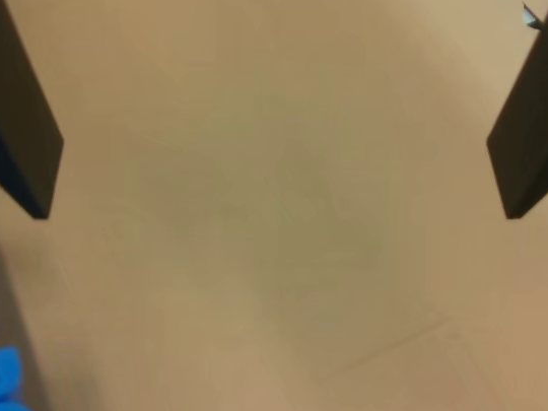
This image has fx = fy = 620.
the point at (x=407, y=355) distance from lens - 340 millimeters.
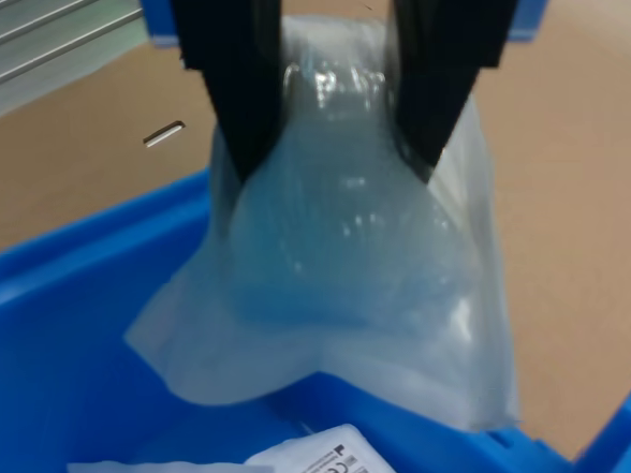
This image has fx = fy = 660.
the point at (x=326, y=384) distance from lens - 279 millimeters.
